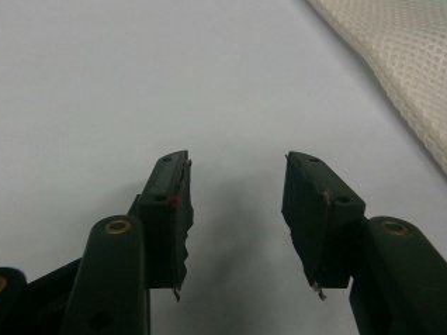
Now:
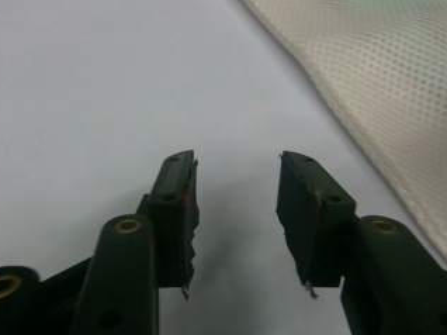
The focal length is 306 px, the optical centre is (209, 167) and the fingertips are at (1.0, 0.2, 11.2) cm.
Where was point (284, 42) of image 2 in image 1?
[346, 36]
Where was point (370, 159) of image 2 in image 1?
[440, 166]
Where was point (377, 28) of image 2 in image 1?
out of view
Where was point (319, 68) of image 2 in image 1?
[386, 64]
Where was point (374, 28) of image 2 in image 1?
out of view
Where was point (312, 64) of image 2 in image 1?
[378, 59]
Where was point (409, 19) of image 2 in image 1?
out of view
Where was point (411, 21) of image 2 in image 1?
out of view
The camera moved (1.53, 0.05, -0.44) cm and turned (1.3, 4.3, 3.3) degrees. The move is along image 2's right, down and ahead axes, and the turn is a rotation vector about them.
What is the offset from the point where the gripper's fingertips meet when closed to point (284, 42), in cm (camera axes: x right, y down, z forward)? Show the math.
Same point in image 1: (346, 36)
Lens distortion: small
Without the rotation = (346, 36) rotated by (-1.3, -4.3, -3.3) degrees = (311, 41)
Disparity in x = 311 - 284 = 27 px
Pixels from centre = 311 - 209 = 102 px
Depth = (focal length · move right - pixels from centre · move ahead) / disparity = (306 · 1.53 - 102 · (-0.44)) / 27 = (468.18 - (-44.88)) / 27 = 513.06 / 27 = 19.0 cm
Right of the camera = (x - centre x) · depth / focal length = (284 - 209) · 19.0 / 306 = 4.7 cm
Down from the camera = (y - centre y) · depth / focal length = (42 - 167) · 19.0 / 306 = -7.8 cm
From the fingertips = (right, down, depth) - fingertips = (4.7, -7.8, 19.0) - (1.0, 0.2, 11.2) = (3.7, -8.0, 7.8) cm
Is that point where the fingertips would close? no
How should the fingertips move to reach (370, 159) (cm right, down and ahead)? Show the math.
Same point in image 1: (440, 166)
Lens distortion: small
Without the rotation = (440, 166) rotated by (-1.3, -4.3, -3.3) degrees = (406, 161)
Disparity in x = 406 - 370 = 36 px
Pixels from centre = 406 - 209 = 197 px
Depth = (focal length · move right - pixels from centre · move ahead) / disparity = (306 · 1.53 - 197 · (-0.44)) / 36 = (468.18 - (-86.68)) / 36 = 554.86 / 36 = 15.4 cm
Right of the camera = (x - centre x) · depth / focal length = (370 - 209) · 15.4 / 306 = 8.1 cm
Down from the camera = (y - centre y) · depth / focal length = (159 - 167) · 15.4 / 306 = -0.4 cm
From the fingertips = (right, down, depth) - fingertips = (8.1, -0.4, 15.4) - (1.0, 0.2, 11.2) = (7.1, -0.6, 4.2) cm
Is that point where the fingertips would close? no
